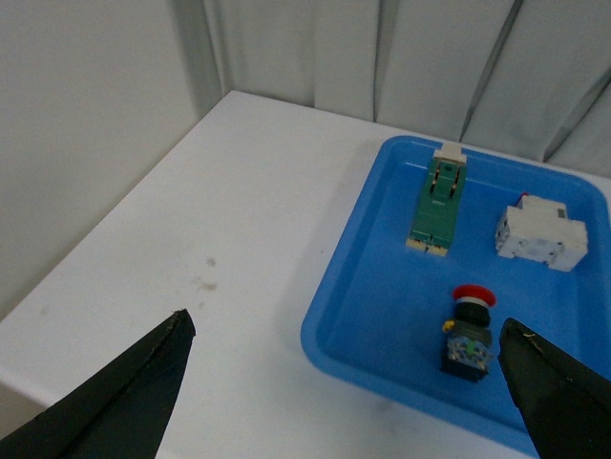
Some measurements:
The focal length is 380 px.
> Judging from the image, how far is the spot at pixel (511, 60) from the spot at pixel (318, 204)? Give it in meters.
approx 0.269 m
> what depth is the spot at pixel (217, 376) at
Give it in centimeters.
Somewhere near 33.1 cm.
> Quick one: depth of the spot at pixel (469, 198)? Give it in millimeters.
464 mm.
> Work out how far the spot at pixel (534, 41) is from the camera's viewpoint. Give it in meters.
Roughly 0.398 m from the viewpoint.
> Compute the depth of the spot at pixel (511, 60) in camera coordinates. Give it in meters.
The spot at pixel (511, 60) sits about 0.422 m away.
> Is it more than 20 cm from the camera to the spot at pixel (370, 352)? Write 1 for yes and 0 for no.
1
